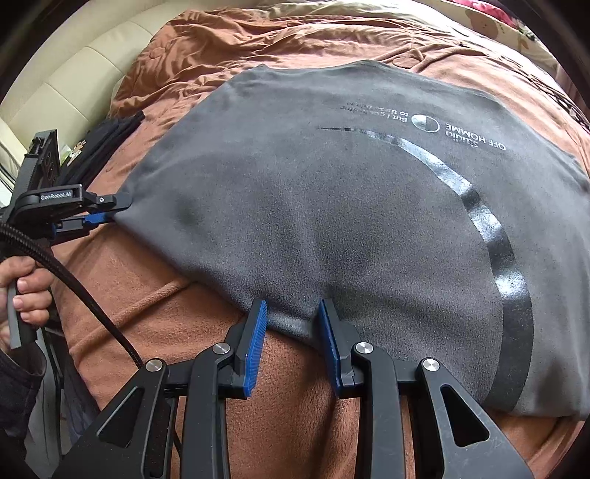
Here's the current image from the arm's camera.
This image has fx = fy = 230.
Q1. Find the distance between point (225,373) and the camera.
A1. 2.7 inches

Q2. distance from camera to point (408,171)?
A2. 5.0 inches

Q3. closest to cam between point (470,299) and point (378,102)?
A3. point (470,299)

